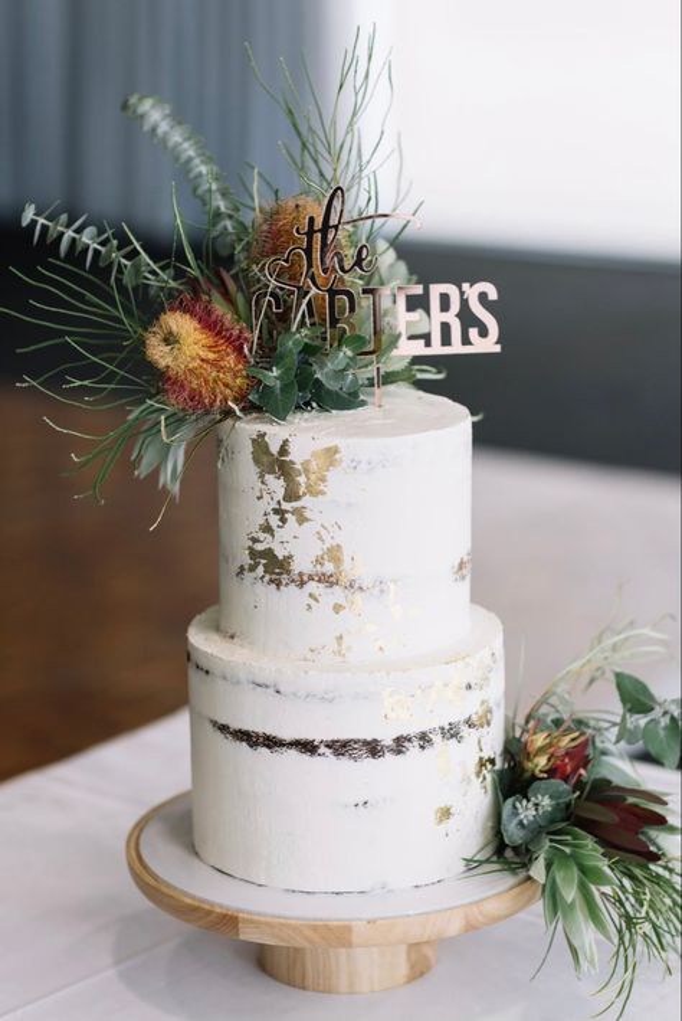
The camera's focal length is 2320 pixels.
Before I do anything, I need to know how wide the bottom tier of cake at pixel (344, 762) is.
My estimate is 0.21 m.
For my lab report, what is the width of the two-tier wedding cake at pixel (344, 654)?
It measures about 0.21 m.
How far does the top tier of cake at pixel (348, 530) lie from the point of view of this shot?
It's roughly 1.55 m from the lens.
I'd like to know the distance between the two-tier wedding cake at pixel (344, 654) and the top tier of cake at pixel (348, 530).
That's roughly 0.09 m.
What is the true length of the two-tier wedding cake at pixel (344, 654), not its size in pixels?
It's about 0.33 m long.
